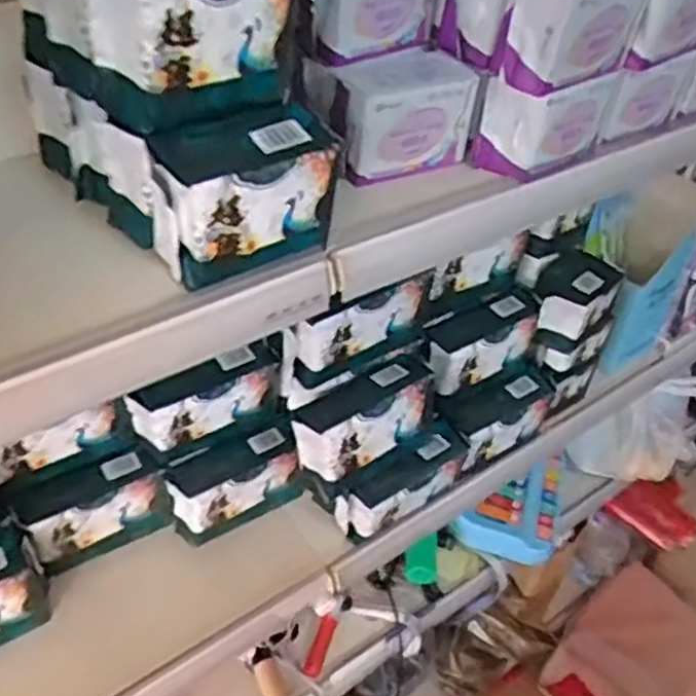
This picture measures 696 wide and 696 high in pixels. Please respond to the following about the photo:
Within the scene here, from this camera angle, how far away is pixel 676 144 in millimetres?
769

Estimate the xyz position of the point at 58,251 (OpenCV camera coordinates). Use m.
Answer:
(-0.239, -0.080, 0.606)

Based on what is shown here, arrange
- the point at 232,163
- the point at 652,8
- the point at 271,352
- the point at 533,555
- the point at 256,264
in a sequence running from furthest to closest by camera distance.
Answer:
the point at 533,555
the point at 271,352
the point at 652,8
the point at 256,264
the point at 232,163

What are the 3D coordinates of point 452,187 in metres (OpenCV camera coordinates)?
(0.089, -0.137, 0.630)

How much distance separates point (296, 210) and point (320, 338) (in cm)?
18.5

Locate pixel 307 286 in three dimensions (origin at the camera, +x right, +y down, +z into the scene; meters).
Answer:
(-0.029, -0.044, 0.526)

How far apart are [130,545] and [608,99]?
620 mm

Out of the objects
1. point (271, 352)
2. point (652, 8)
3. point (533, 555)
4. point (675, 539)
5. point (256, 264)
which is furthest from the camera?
point (675, 539)

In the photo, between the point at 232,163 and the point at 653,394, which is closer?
the point at 232,163

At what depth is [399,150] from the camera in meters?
0.593

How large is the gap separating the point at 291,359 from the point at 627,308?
0.454 m

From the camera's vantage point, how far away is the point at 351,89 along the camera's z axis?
0.556m

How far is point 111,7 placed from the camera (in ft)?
1.313

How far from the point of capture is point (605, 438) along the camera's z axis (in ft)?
3.744

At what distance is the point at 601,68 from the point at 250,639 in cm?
59.9

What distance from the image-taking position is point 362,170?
596 mm

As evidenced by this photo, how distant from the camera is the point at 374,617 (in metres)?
0.994

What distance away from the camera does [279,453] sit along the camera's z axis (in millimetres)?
762

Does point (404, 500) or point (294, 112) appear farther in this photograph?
point (404, 500)

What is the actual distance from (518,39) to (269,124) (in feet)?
0.727

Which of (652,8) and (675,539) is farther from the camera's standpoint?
(675,539)

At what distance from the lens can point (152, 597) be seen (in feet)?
2.507

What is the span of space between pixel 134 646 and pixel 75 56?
1.878ft
